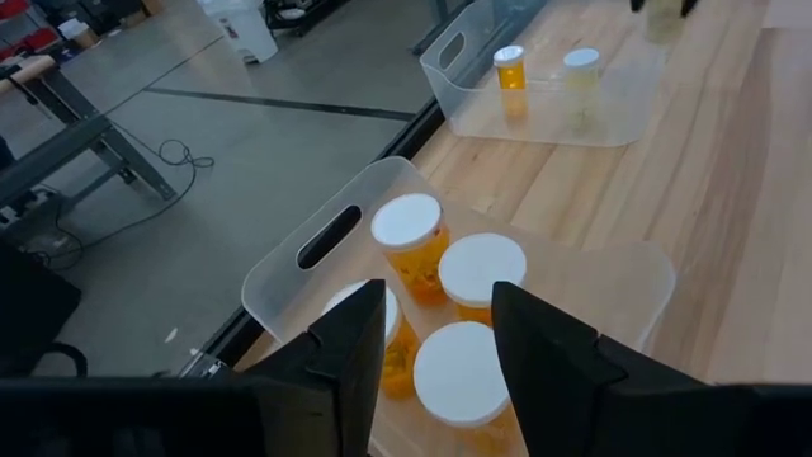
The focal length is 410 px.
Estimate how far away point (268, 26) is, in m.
3.82
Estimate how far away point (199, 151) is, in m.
2.76
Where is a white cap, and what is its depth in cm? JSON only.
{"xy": [461, 386], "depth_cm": 17.9}
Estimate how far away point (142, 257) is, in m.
2.06
